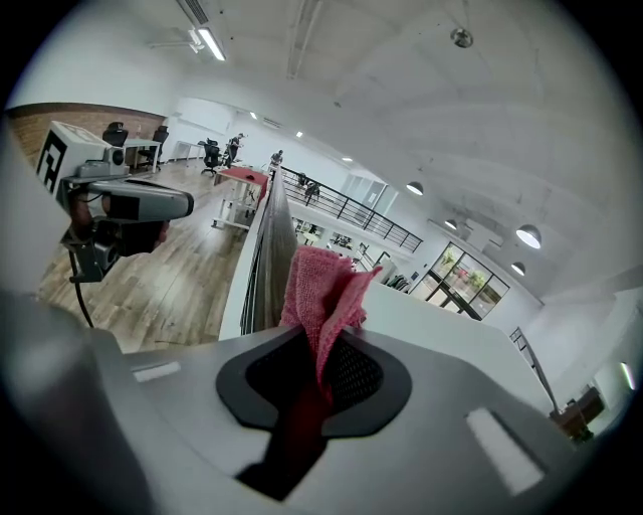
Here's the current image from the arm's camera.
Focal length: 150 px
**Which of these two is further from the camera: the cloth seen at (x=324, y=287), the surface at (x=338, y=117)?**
The surface at (x=338, y=117).

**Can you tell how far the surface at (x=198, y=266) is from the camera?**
4 feet.

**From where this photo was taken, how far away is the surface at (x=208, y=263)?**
4 feet.

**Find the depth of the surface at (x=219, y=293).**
3 feet.

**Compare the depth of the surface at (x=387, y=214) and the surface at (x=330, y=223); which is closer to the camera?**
The surface at (x=330, y=223).

